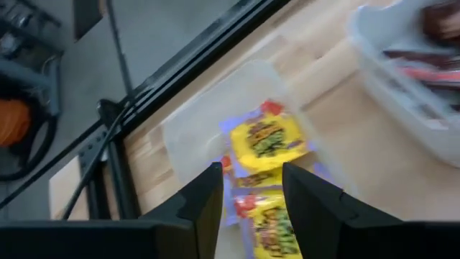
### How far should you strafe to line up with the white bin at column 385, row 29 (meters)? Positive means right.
0.122

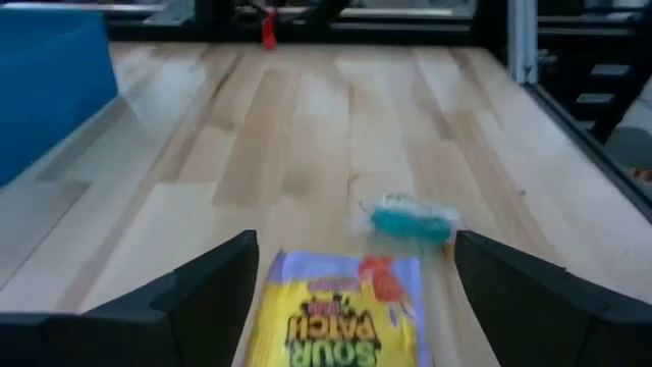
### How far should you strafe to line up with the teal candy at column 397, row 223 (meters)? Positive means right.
0.028

